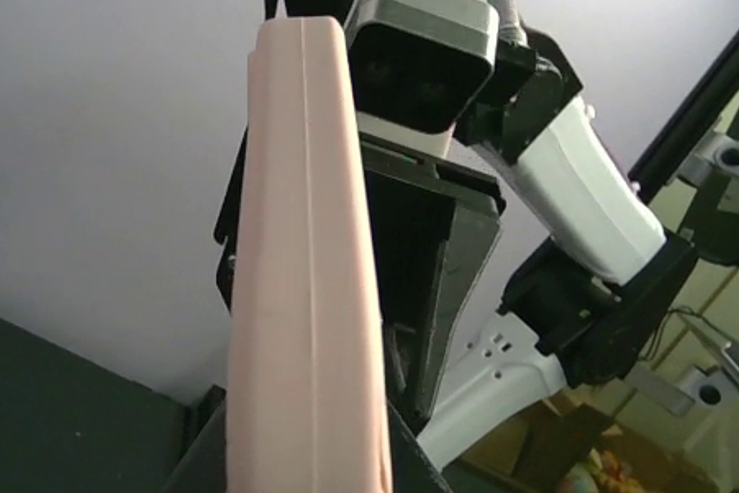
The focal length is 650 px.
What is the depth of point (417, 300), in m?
0.23
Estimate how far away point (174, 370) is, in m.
0.79
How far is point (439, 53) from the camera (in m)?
0.19
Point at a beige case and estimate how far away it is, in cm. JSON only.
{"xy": [308, 451], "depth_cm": 5.2}
